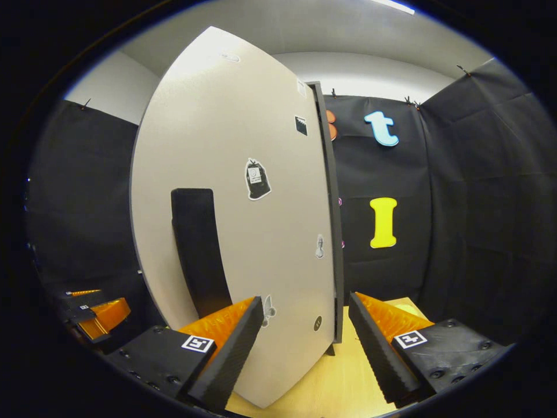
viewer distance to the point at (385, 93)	42.6 inches
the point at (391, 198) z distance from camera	38.0 inches
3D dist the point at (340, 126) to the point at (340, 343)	52.9 inches
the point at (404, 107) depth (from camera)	40.4 inches
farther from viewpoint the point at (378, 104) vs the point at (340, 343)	the point at (378, 104)
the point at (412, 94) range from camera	41.0 inches
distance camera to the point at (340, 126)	42.3 inches
